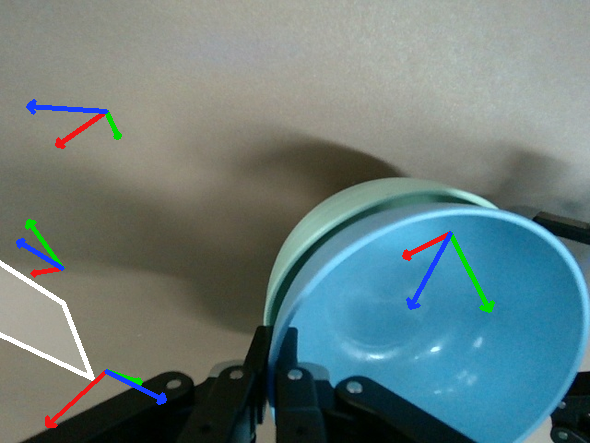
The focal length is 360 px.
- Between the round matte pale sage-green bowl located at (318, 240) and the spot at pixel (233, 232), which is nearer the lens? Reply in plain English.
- Going with the round matte pale sage-green bowl located at (318, 240).
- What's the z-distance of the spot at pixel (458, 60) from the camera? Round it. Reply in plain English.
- 18 cm.
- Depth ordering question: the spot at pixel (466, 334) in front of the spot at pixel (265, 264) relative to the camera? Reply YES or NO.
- YES
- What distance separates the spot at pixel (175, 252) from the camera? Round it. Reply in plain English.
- The spot at pixel (175, 252) sits about 20 cm away.
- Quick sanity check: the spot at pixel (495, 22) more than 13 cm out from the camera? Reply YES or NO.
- YES
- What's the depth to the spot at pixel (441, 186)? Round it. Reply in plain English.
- About 17 cm from the camera.
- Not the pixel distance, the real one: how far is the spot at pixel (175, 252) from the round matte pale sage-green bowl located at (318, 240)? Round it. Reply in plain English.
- About 9 cm, straight-line.
